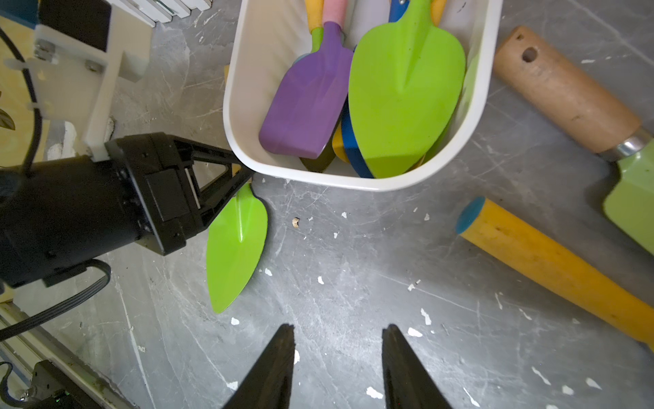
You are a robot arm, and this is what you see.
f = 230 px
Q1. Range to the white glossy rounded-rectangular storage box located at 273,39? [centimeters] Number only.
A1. 19.1

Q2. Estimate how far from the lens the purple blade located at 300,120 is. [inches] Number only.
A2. 7.0

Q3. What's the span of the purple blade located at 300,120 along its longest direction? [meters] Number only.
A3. 0.100

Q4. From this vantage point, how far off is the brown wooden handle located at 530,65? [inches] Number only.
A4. 4.9

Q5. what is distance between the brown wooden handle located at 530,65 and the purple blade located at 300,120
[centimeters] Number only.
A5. 14.2

